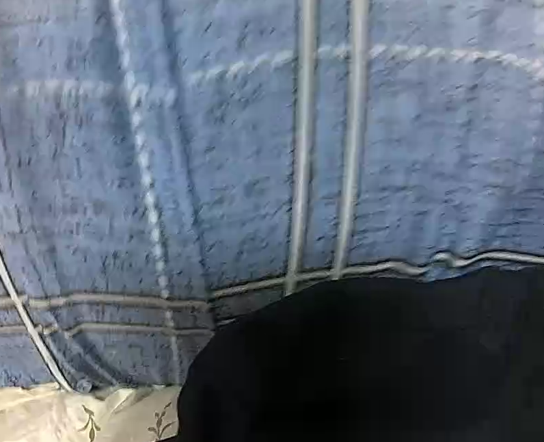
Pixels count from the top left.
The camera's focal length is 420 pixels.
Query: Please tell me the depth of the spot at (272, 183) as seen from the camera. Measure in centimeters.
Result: 12.3 centimeters
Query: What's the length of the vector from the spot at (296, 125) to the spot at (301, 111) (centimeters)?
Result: 0.4 centimeters
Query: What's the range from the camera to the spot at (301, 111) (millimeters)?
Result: 112 millimeters
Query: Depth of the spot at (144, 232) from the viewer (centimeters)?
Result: 12.5 centimeters
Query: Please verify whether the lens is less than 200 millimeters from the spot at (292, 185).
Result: yes
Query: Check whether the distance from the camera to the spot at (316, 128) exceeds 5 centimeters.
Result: yes
